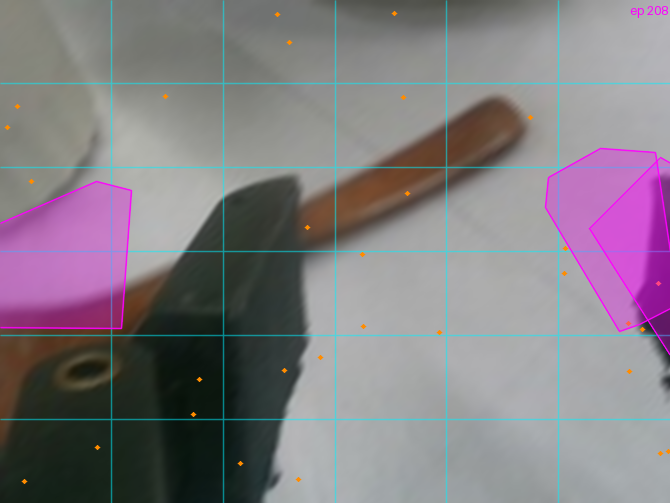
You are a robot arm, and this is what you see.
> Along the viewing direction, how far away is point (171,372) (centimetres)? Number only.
7.6
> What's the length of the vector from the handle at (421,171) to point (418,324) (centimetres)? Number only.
4.1
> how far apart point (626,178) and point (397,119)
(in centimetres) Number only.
6.2
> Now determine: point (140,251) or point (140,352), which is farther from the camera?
point (140,251)
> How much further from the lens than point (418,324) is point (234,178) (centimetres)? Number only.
3.1
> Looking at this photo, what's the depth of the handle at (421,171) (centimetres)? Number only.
18.7
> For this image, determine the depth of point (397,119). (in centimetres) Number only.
20.1
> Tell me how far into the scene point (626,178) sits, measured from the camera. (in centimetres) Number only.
17.8
